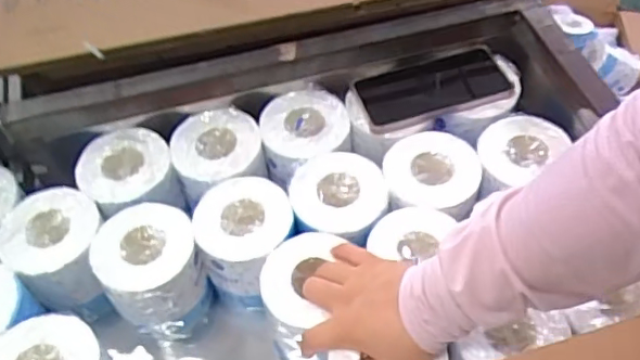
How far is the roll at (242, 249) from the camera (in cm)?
63.0
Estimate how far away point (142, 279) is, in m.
0.562
